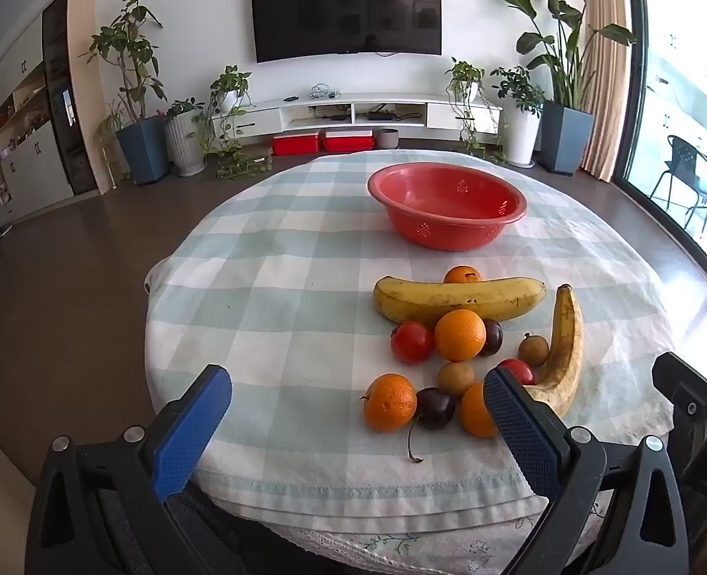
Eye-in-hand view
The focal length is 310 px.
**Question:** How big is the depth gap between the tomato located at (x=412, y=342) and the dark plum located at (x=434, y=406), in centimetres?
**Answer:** 3.7 centimeters

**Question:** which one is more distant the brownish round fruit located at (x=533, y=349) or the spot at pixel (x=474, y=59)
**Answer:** the spot at pixel (x=474, y=59)

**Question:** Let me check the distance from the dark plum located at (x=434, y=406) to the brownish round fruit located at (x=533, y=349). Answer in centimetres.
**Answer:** 9.6 centimeters

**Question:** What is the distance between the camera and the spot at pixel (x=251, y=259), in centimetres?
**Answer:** 34.5 centimeters

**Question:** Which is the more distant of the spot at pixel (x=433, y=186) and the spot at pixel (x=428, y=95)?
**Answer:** the spot at pixel (x=428, y=95)

